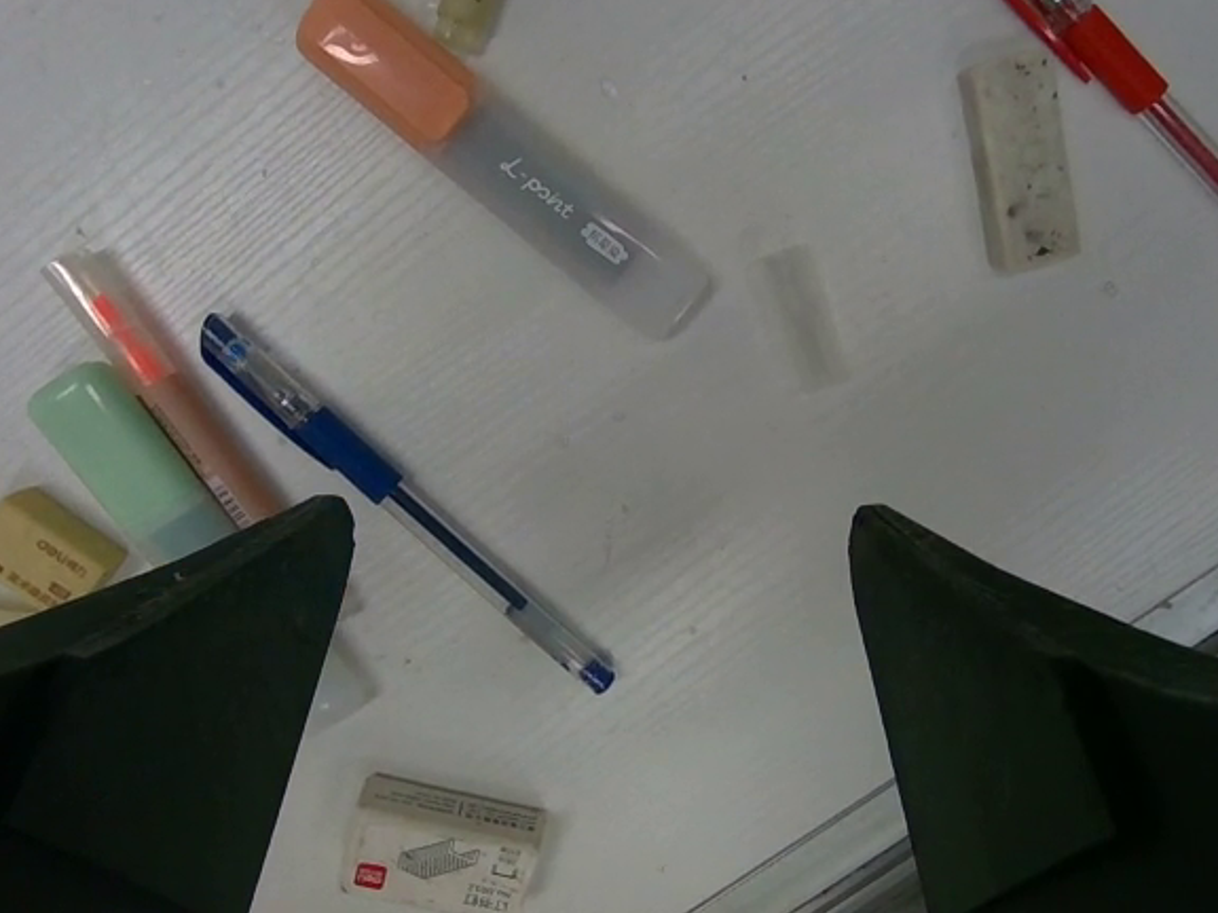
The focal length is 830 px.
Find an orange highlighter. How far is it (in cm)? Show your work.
Position in the image: (354, 39)
Edges: (315, 3), (690, 315)
Span in pixels = sqrt((690 - 315)^2 + (315 - 3)^2) = 488 px
Actual span: about 11.9 cm
Depth = focal length * actual span / span in pixels = 830 * 11.9 / 488 = 20.2 cm
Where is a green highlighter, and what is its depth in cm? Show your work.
Position in the image: (100, 430)
Edges: (94, 494), (166, 436)
Span in pixels = sqrt((166 - 94)^2 + (494 - 436)^2) = 92 px
Actual span: about 2.4 cm
Depth = focal length * actual span / span in pixels = 830 * 2.4 / 92 = 21.7 cm
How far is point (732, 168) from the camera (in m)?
0.218
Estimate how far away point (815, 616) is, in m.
0.244
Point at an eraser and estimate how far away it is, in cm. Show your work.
Position in the image: (1011, 108)
Edges: (1004, 59), (1038, 265)
Span in pixels = sqrt((1038 - 1004)^2 + (265 - 59)^2) = 209 px
Actual span: about 5.3 cm
Depth = focal length * actual span / span in pixels = 830 * 5.3 / 209 = 21.0 cm
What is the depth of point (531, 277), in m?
0.221
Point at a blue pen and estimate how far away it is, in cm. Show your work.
Position in the image: (233, 356)
Edges: (203, 329), (606, 687)
Span in pixels = sqrt((606 - 203)^2 + (687 - 329)^2) = 539 px
Actual span: about 14.7 cm
Depth = focal length * actual span / span in pixels = 830 * 14.7 / 539 = 22.6 cm
